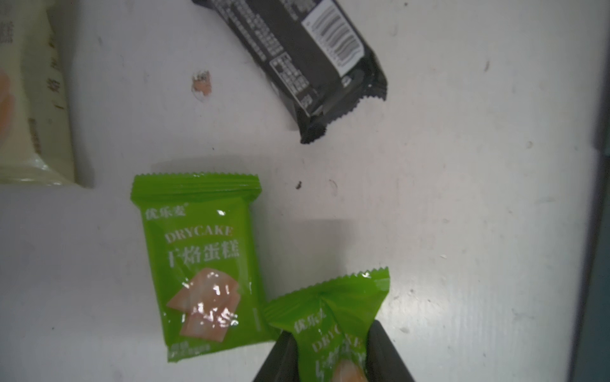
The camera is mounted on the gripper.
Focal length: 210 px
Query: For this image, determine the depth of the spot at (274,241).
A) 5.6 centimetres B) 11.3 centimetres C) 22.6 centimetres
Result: B)
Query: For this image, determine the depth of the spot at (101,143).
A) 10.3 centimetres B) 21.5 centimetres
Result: A)
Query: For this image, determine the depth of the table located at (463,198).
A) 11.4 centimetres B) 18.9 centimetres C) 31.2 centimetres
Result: A)
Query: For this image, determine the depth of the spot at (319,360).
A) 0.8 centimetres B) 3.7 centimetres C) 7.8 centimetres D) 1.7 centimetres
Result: C)
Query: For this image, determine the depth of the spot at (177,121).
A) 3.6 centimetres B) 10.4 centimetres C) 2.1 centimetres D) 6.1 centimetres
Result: B)
